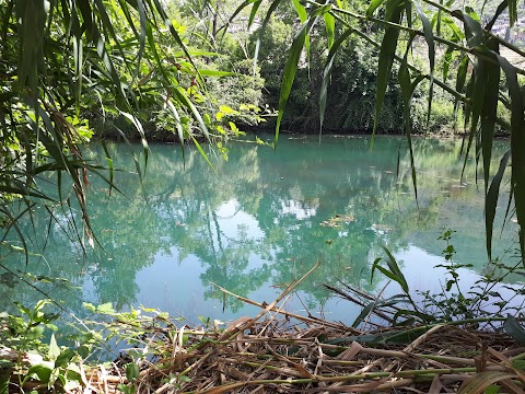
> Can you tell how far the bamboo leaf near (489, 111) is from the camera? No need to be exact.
6 ft.
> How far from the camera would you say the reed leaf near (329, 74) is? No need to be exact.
7 ft.
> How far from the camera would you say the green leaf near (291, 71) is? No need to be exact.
7 ft.
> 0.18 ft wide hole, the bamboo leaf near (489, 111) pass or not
Yep.
